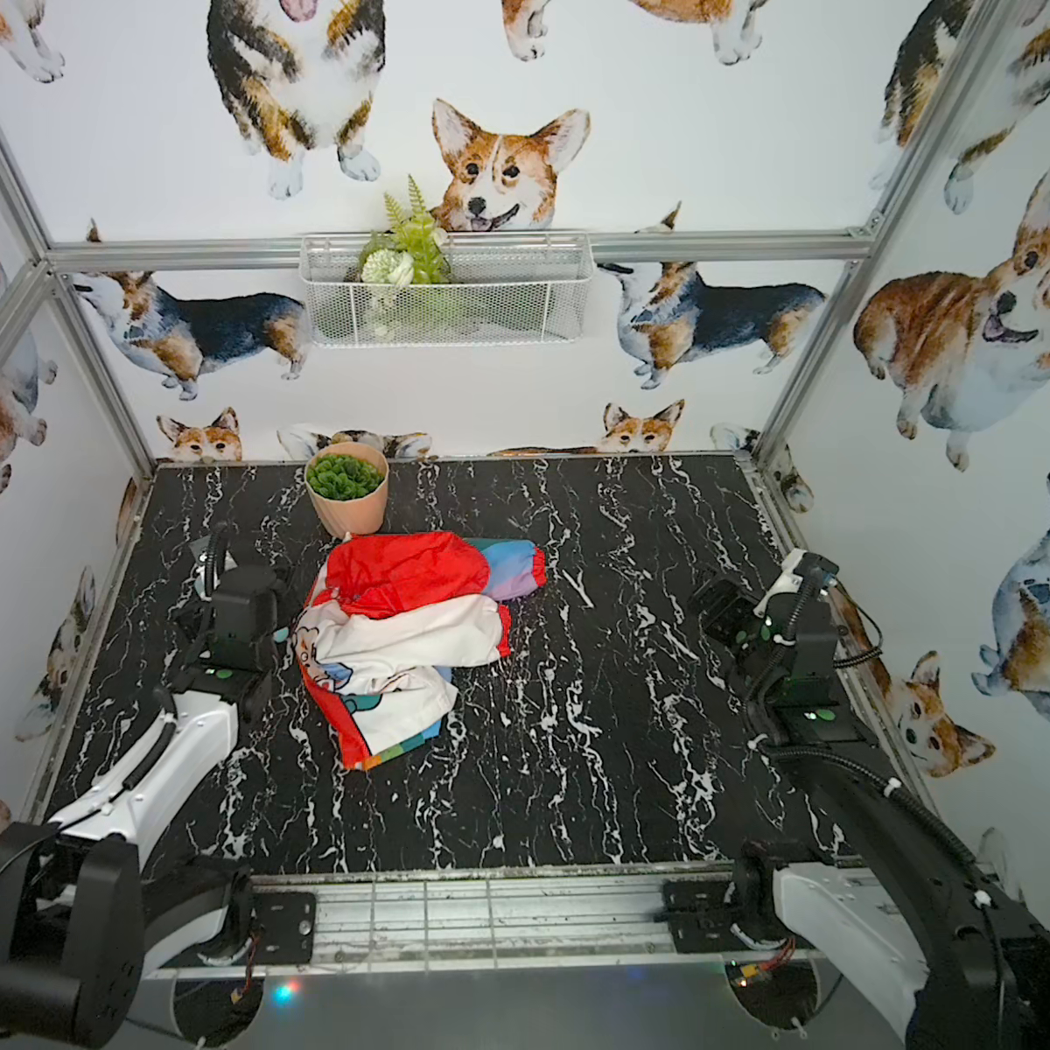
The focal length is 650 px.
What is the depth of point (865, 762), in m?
0.54
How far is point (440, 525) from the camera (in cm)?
114.4
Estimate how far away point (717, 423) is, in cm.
124.3
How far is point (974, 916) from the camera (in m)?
0.43
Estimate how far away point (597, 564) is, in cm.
108.9
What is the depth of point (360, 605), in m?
0.97
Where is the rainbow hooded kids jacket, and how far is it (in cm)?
(391, 617), 92.3 cm
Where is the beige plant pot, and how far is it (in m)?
(344, 519), 1.054 m
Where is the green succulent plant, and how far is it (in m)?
(336, 478), 1.042 m
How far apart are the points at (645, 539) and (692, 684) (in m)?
0.27
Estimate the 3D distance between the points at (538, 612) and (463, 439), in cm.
39.3
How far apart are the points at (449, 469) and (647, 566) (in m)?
0.40
